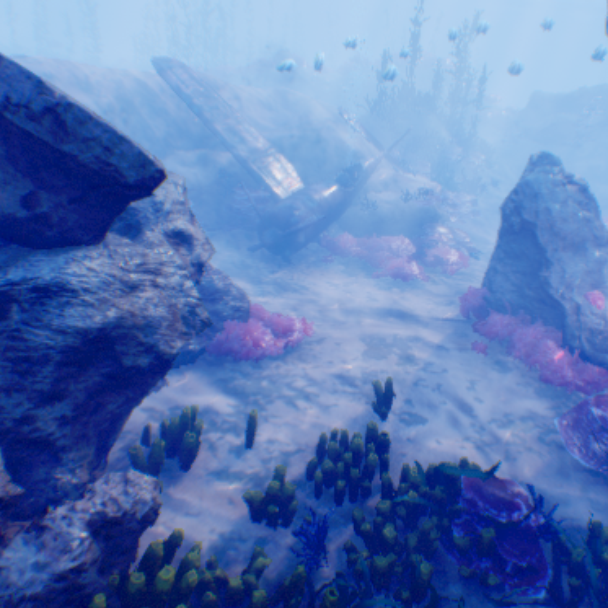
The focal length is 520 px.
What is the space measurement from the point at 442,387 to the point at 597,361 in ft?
9.91

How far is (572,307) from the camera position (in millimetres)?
9403

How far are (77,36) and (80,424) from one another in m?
83.9

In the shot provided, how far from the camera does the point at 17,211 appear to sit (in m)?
5.43

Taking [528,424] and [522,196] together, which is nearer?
[528,424]

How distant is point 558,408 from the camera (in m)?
8.62

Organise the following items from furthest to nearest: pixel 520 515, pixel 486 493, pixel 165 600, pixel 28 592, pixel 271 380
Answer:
pixel 271 380 → pixel 486 493 → pixel 520 515 → pixel 165 600 → pixel 28 592

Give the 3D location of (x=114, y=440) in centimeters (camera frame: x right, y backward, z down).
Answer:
(-216, -677, 160)

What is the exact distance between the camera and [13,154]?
535 cm

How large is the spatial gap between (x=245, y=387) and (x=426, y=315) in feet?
16.8

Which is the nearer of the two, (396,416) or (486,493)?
(486,493)

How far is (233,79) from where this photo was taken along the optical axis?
121 feet

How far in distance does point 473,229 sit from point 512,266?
36.0 feet

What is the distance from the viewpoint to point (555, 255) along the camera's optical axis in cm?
990

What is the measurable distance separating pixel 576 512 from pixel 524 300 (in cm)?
509

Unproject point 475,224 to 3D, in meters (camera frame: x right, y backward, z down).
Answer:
(7.62, -21.92, -3.55)

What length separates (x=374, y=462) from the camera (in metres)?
6.90

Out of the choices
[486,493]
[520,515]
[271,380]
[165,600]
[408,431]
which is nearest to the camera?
[165,600]

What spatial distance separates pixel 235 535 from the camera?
21.1ft

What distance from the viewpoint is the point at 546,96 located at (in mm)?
30241

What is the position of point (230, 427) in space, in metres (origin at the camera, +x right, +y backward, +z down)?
(-0.99, -8.02, 1.79)

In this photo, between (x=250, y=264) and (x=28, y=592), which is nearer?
(x=28, y=592)

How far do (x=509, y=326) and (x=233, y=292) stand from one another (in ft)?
18.6
